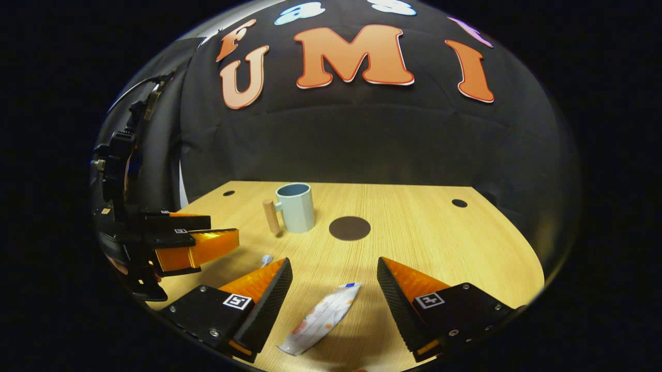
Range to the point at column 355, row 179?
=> 55.1 cm
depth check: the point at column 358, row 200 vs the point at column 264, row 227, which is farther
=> The point at column 358, row 200
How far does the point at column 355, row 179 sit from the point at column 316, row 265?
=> 36.7 cm
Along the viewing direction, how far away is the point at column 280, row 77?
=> 40.0 cm
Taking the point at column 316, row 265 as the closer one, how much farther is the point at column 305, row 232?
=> 8.7 cm
